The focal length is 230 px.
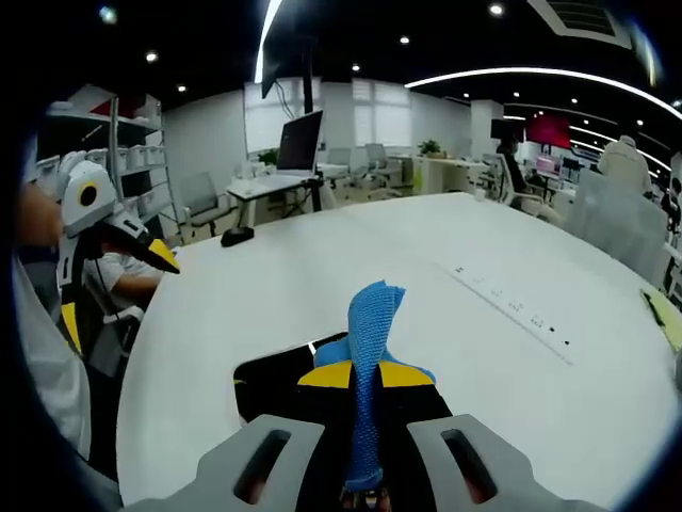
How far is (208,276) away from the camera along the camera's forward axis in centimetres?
40.4

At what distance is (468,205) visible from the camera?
0.76 meters

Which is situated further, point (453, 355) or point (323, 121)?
point (323, 121)

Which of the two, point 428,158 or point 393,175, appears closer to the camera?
point 428,158

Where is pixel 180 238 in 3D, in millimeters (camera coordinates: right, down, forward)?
(-2835, -376, 2828)

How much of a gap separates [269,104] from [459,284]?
5.01m

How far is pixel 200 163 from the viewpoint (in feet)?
11.24

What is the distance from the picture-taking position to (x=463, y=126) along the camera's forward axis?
4983 millimetres

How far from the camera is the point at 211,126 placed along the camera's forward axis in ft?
10.58

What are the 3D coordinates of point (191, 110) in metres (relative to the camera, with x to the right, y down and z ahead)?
(-3.341, -3.085, 2.852)

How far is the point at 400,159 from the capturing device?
404.1 cm

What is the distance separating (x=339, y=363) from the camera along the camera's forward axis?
0.10 metres

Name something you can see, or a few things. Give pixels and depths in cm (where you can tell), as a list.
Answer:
- mirror [279,383]
- cloth [369,330]: 11.7 cm

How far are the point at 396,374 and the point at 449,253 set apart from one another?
396 millimetres

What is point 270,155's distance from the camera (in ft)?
8.03

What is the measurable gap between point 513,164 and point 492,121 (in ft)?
7.08

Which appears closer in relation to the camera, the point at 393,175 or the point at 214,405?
the point at 214,405

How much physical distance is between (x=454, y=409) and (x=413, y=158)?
13.416ft
